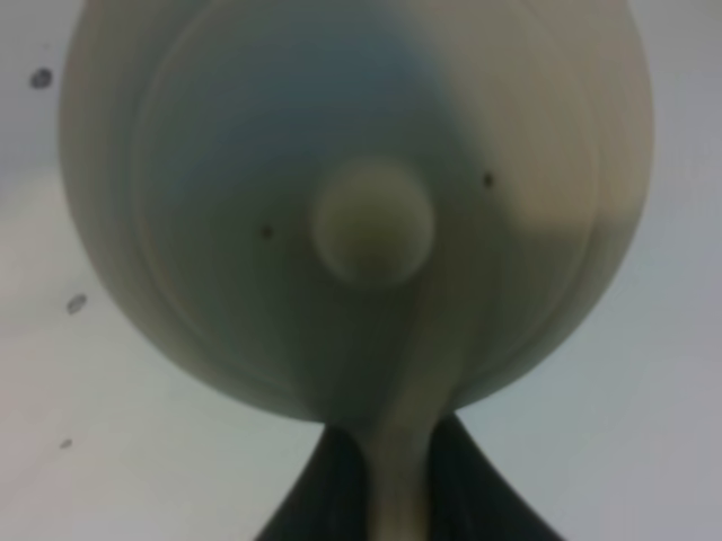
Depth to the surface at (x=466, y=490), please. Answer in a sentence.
It's 3.5 inches away.

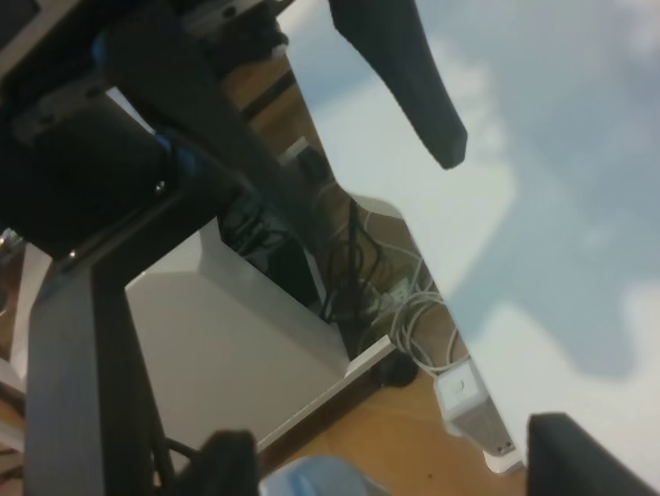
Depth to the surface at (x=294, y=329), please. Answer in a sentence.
It's 53.3 inches away.

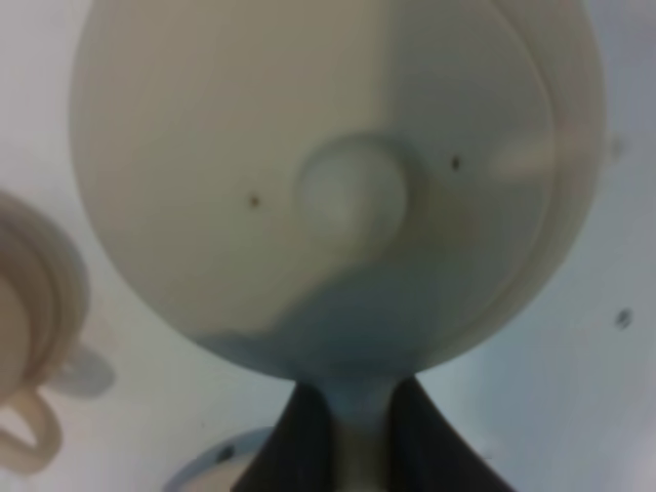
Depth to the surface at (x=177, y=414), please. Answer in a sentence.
It's 8.5 inches away.

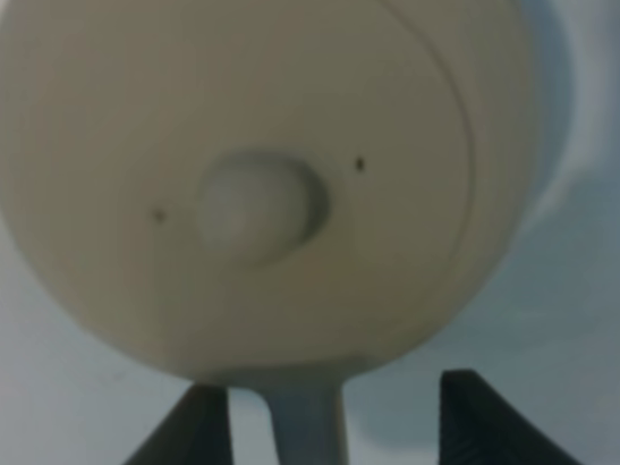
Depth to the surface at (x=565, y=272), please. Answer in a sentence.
It's 7.0 inches away.

